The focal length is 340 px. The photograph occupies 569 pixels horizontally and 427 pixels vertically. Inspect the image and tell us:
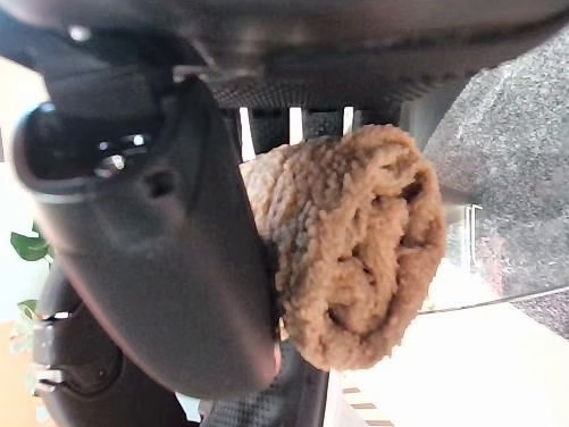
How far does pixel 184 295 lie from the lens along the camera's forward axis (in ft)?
0.214

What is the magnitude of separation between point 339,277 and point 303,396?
0.289 ft

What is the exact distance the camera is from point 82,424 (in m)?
0.138

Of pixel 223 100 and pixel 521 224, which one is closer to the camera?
pixel 223 100

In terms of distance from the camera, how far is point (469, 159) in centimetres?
60.0

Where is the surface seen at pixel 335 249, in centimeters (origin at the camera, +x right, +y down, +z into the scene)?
(1.2, 0.8, 7.9)

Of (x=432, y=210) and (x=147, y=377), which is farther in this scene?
(x=147, y=377)

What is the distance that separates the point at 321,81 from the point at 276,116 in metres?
0.055

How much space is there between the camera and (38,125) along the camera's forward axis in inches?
2.19

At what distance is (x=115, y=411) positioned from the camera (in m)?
0.145

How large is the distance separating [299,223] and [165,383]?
0.155ft

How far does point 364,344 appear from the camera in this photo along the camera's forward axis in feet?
0.283

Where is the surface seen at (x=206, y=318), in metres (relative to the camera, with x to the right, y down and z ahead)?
(-0.016, 0.021, 0.070)

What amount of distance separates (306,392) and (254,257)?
0.097 metres

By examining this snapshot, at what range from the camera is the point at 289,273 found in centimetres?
8.2

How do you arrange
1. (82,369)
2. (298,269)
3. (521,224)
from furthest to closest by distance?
(521,224) > (82,369) > (298,269)

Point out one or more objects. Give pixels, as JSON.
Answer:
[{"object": "cloth", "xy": [360, 237]}]

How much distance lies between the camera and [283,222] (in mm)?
89
